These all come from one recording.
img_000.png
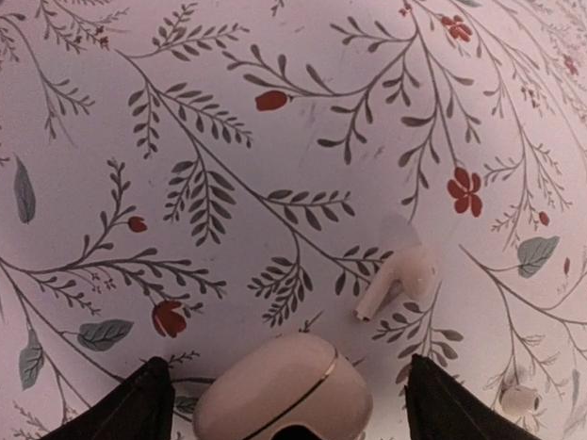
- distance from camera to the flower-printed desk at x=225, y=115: 101 millimeters
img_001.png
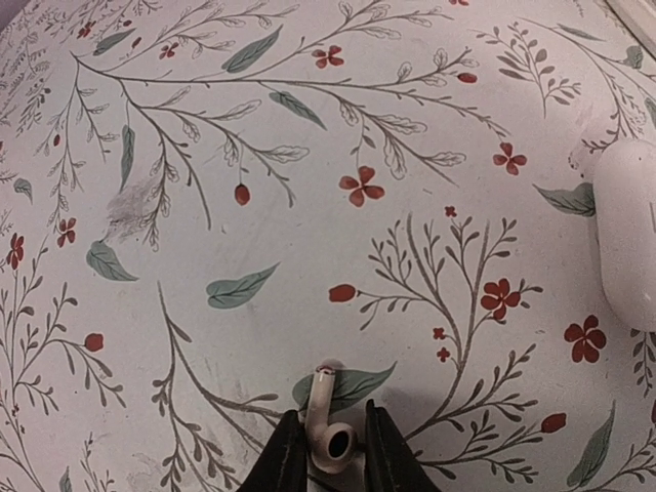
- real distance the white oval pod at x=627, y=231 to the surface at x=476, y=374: 66 millimeters
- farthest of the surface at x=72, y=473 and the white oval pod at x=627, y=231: The surface at x=72, y=473
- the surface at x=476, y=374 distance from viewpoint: 95 millimeters
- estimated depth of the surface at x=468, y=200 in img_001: 109 millimeters
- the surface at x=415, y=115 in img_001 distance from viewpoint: 120 millimeters
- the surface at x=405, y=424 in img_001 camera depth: 94 millimeters
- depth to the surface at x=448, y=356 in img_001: 98 millimeters
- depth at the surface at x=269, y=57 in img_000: 103 millimeters
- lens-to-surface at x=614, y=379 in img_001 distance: 86 millimeters
